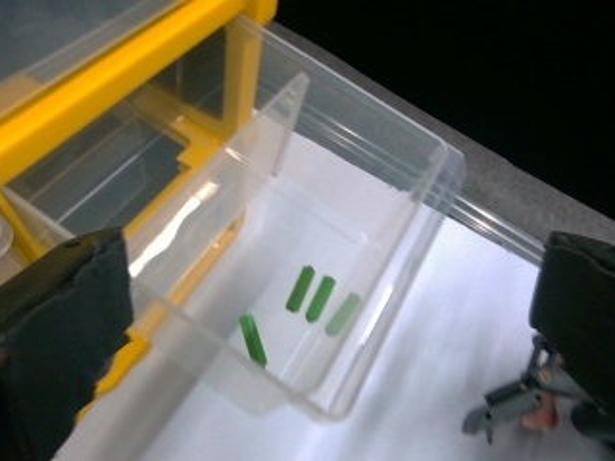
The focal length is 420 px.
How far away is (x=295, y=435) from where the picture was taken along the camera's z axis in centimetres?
28.2

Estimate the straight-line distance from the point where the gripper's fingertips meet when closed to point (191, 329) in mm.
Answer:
43

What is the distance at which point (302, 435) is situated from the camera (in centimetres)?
28.3

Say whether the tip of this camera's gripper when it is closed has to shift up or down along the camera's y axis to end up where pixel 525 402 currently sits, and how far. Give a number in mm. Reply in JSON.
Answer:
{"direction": "down", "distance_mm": 77}

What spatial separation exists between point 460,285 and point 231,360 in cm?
29.9

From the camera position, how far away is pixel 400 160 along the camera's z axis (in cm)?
18.6

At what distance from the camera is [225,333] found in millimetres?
307

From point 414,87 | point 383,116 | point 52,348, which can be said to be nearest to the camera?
point 52,348

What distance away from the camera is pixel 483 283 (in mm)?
376

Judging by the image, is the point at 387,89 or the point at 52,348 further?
the point at 387,89

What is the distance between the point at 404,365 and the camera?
32.2 cm

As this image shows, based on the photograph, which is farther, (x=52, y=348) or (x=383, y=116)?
(x=383, y=116)

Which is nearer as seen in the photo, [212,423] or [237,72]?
[237,72]

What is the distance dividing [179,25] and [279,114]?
52 mm

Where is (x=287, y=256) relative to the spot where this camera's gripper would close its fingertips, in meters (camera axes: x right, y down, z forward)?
(-0.023, 0.014, 0.235)

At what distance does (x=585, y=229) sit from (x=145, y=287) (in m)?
1.465

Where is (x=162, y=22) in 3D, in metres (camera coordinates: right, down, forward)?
(-0.051, -0.073, 0.144)

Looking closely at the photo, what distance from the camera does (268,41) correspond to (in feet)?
0.582

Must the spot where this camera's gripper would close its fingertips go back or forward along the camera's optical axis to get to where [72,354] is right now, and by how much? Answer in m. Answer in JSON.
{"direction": "back", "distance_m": 0.045}

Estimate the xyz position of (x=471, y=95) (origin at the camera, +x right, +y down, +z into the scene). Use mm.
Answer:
(456, -378, 1175)

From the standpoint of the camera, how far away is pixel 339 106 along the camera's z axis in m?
0.182

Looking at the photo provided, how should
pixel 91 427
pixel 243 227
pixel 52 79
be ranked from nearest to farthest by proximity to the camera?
1. pixel 52 79
2. pixel 91 427
3. pixel 243 227

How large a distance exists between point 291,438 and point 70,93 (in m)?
0.249

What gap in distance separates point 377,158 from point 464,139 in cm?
124.5

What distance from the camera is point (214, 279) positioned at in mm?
326

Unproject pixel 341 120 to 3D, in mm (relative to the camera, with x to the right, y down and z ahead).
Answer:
(15, -49, 187)

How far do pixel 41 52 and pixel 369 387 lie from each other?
0.284 m
